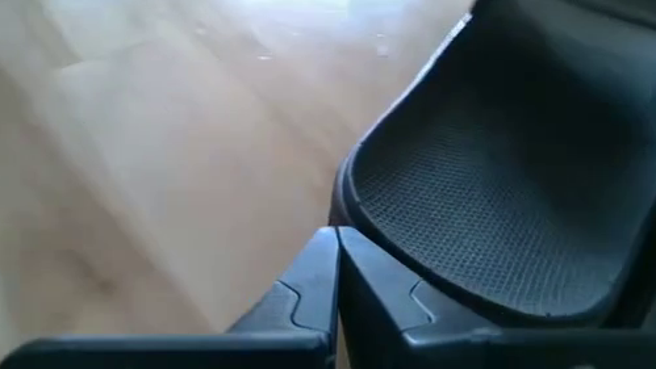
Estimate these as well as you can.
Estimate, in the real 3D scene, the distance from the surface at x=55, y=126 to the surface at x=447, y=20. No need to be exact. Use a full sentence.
The 3D distance between the surface at x=55, y=126 and the surface at x=447, y=20 comes to 20cm.
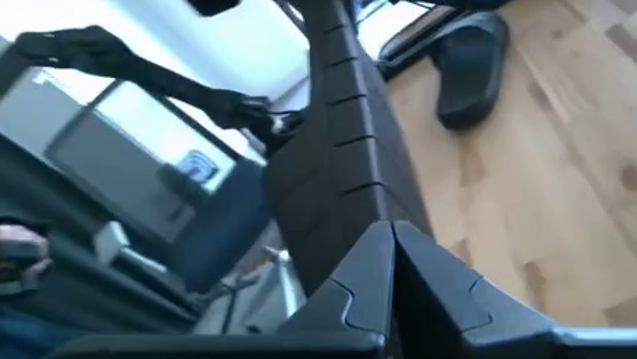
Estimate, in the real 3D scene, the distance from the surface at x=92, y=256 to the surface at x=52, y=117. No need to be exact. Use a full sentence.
The 3D distance between the surface at x=92, y=256 and the surface at x=52, y=117 comes to 64cm.
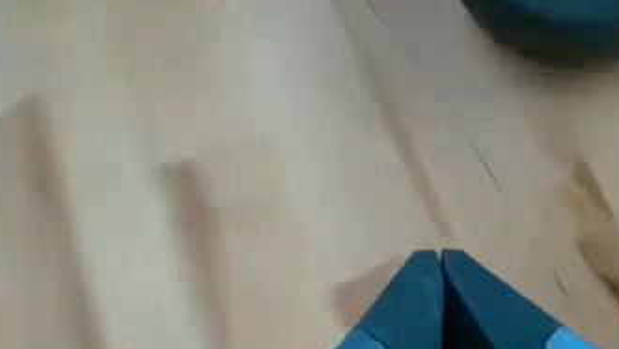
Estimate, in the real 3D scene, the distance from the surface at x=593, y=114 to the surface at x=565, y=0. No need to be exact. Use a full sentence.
The 3D distance between the surface at x=593, y=114 and the surface at x=565, y=0 comes to 4cm.
